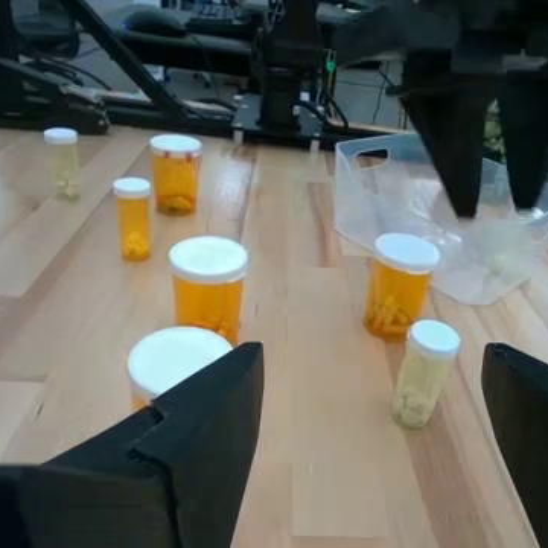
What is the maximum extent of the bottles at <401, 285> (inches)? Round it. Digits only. 3
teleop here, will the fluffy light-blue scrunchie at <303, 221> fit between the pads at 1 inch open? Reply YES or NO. No fluffy light-blue scrunchie in view.
